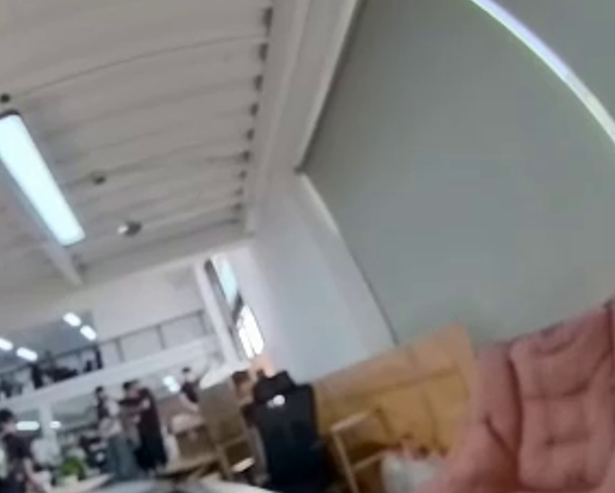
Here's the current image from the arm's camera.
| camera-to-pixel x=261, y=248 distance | 3.45 metres. |
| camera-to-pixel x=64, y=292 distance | 2.57 metres. |
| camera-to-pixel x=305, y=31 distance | 1.84 metres. |
